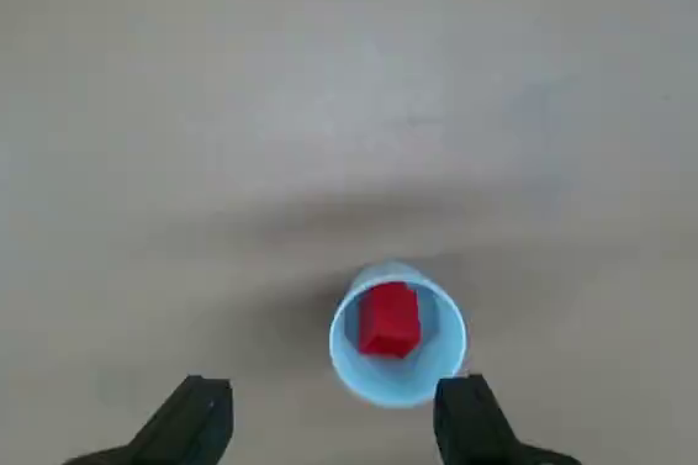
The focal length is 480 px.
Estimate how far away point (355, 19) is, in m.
0.315
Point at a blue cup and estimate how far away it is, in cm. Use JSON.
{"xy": [386, 381], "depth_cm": 29.8}
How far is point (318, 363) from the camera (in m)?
0.355
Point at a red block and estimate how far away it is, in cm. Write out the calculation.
Location: (390, 329)
Endpoints: (389, 283), (389, 355)
Apparent size = 355 - 283 = 72 px
Actual size ≈ 4.7 cm
Distance from the camera = focal length · actual size / apparent size = 480 · 4.7 / 72 = 31.3 cm
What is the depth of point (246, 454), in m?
0.367
